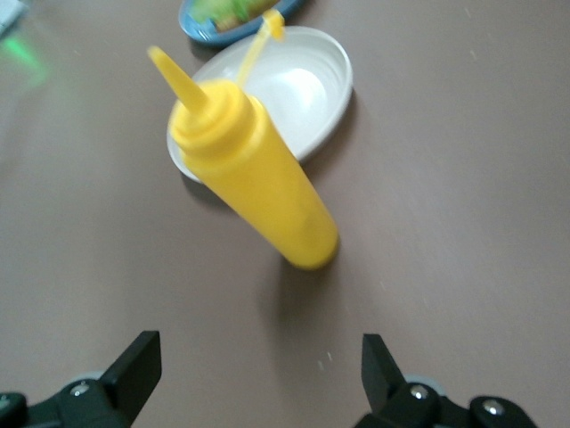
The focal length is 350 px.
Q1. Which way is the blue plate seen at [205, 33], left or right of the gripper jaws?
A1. Left

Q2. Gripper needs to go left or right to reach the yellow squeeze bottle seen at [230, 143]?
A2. Left

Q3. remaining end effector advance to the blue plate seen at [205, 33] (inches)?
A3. 12.4 inches

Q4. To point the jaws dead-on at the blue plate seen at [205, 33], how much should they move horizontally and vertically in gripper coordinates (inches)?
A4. 3.7 inches left and 10.3 inches up

